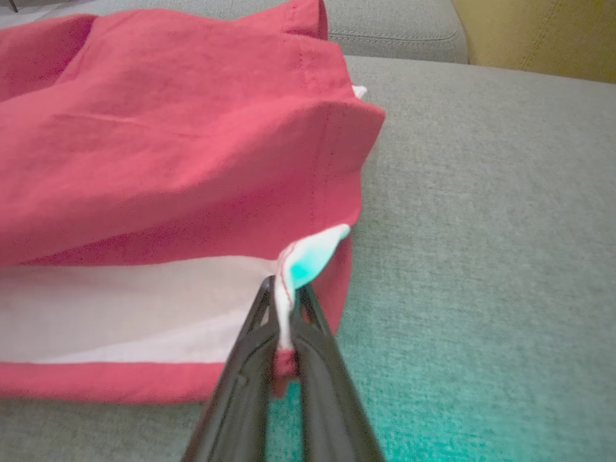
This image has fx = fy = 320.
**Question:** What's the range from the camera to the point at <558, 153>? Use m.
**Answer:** 0.172 m

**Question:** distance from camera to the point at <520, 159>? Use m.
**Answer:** 0.167 m

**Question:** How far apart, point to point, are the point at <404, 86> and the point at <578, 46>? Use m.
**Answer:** 0.250 m

